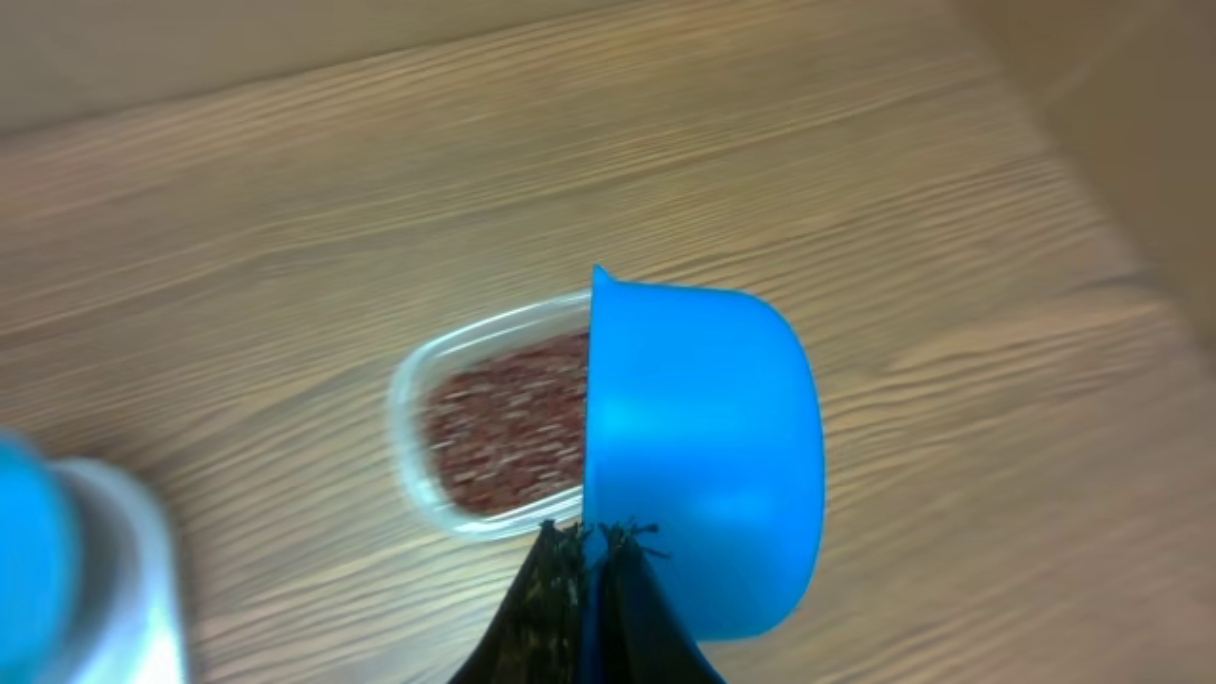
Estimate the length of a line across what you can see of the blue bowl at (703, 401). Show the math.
True span ≈ 3.7 cm
Opposite edges: (587, 451), (822, 461)
Span in pixels = √((822 - 587)² + (461 - 451)²) = 235 px
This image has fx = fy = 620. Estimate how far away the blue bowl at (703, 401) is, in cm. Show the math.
Depth = focal length × true span / span in pixels = 620 × 3.7 / 235 = 9.8 cm
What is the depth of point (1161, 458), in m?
0.440
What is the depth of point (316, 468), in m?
0.387
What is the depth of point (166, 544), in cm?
35.1
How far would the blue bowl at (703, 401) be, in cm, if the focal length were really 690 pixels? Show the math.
Depth = focal length × true span / span in pixels = 690 × 3.7 / 235 = 10.9 cm
